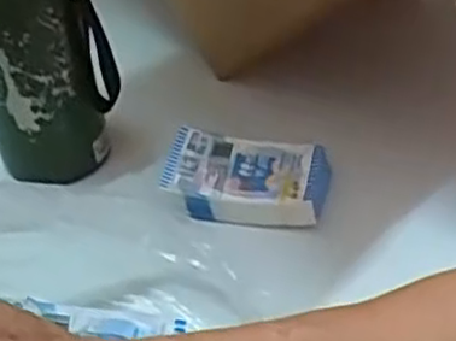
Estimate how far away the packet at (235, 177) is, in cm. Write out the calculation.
Edge pixels: (163, 168), (328, 192)
True size ≈ 11.7 cm
Size in pixels = sqrt((328 - 163)^2 + (192 - 168)^2) = 167 px
Focal length ≈ 810 px
Distance from the camera = focal length * true size / size in pixels = 810 * 11.7 / 167 = 56.7 cm
